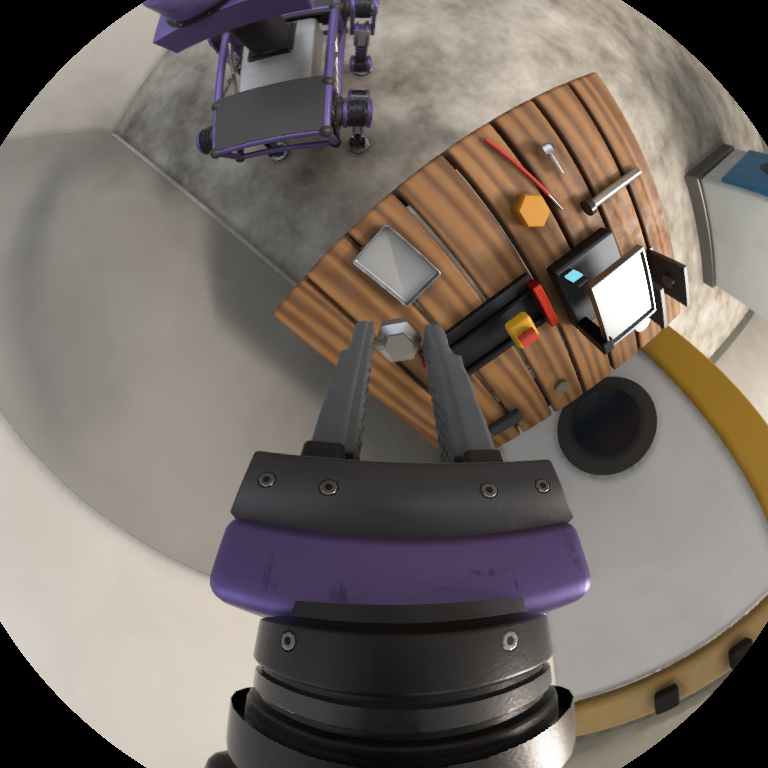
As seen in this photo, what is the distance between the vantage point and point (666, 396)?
53.3cm

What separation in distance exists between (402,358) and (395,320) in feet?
0.08

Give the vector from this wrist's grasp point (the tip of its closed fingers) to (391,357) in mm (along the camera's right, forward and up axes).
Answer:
(-4, 5, -14)

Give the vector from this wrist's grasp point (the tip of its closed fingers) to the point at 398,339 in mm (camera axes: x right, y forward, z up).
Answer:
(-1, -6, -4)

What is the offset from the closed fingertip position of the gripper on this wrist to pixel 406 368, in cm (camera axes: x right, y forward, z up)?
(4.2, 44.8, 0.5)

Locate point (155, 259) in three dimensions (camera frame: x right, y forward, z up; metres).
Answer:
(-0.705, 0.567, 0.384)

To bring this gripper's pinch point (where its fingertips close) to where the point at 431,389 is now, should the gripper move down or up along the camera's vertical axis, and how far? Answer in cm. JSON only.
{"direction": "down", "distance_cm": 3.3}

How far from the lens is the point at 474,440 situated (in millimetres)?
83

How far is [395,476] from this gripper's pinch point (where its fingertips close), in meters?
0.12

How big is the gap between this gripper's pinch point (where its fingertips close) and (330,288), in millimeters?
363

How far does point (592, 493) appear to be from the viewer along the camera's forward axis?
23.51 inches

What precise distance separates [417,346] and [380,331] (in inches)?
0.98

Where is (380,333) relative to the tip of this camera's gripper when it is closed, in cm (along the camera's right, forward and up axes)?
(-1.1, -0.2, 0.0)

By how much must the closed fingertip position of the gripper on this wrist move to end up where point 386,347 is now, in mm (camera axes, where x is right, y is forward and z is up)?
(-8, -2, -8)

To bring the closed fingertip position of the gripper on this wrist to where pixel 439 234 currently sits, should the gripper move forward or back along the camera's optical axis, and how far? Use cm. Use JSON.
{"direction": "forward", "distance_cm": 25.2}

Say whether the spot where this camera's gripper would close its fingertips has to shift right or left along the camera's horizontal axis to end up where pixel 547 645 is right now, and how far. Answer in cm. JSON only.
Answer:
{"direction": "right", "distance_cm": 1.9}

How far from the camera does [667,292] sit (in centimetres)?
37.1

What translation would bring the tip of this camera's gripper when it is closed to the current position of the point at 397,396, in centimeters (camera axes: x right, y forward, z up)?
(2.2, 47.1, -5.9)

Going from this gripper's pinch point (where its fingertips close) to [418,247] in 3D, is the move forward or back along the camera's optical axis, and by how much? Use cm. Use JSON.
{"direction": "forward", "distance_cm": 26.6}

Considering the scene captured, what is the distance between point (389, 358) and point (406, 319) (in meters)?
0.03
